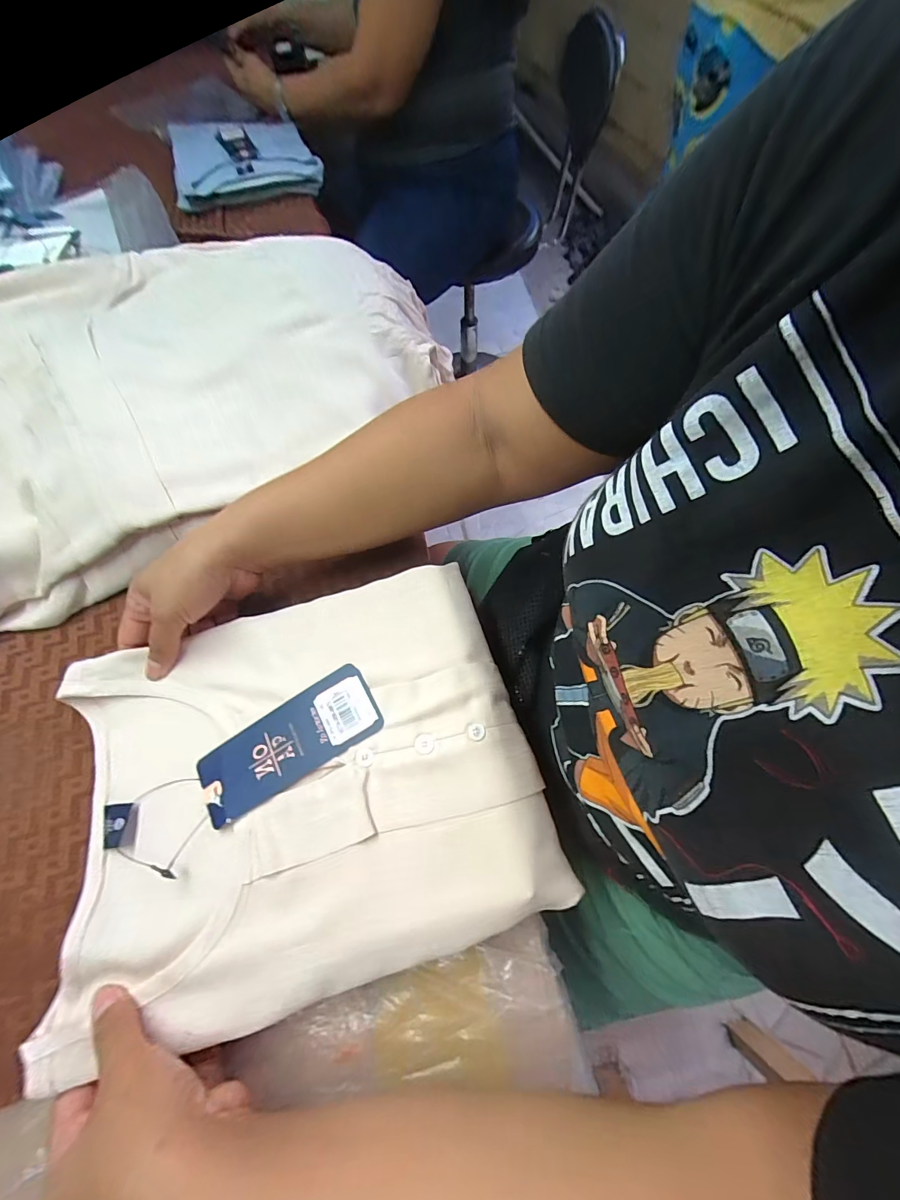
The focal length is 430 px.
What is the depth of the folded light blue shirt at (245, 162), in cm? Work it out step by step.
Endpoints: (174, 181), (321, 161)
Physical size ≈ 24.6 cm
Apparent size = √((321 − 174)² + (181 − 161)²) = 148 px
Depth = focal length × physical size / apparent size = 430 × 24.6 / 148 = 71.5 cm
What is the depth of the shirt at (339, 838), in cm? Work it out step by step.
Endpoints: (21, 1055), (579, 884)
Physical size ≈ 35.9 cm
Apparent size = √((579 − 21)² + (1055 − 884)²) = 584 px
Depth = focal length × physical size / apparent size = 430 × 35.9 / 584 = 26.4 cm
